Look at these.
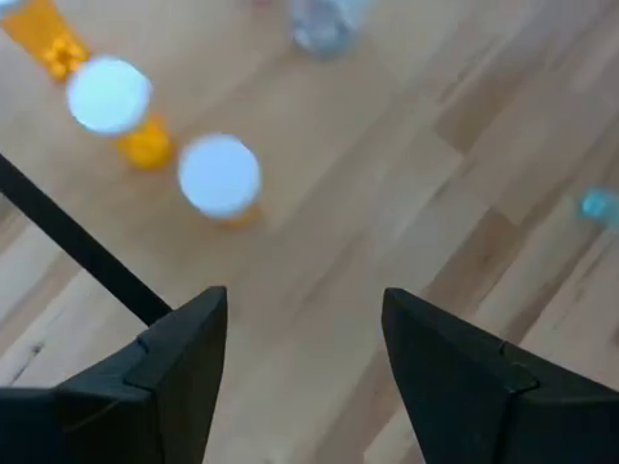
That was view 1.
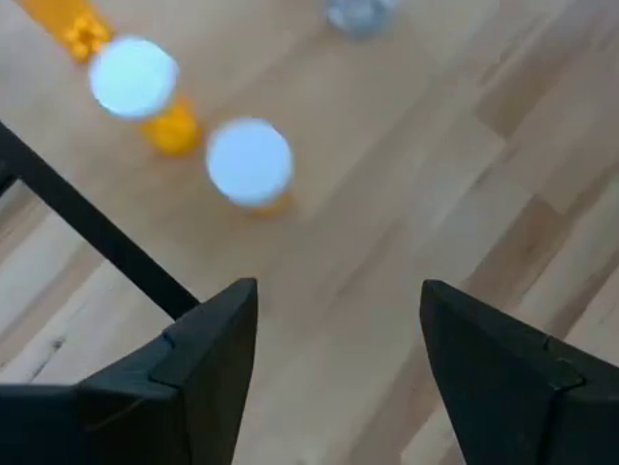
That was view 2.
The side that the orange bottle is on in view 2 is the left.
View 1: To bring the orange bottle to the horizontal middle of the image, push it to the right.
